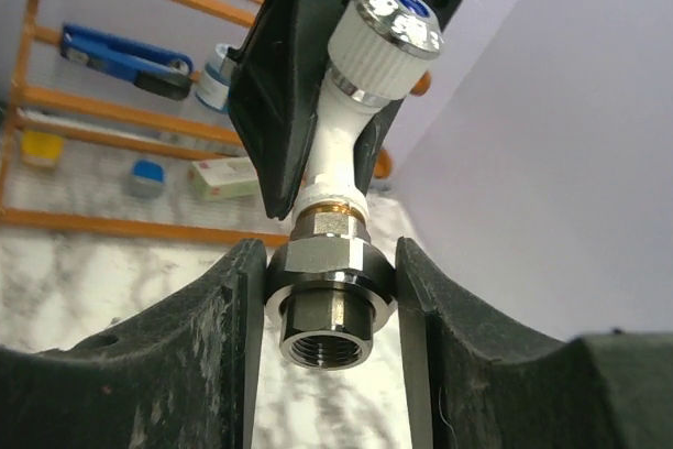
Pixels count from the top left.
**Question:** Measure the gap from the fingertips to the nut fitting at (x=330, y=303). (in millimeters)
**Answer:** Approximately 23 mm.

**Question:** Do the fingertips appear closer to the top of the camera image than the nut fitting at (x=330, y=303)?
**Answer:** Yes.

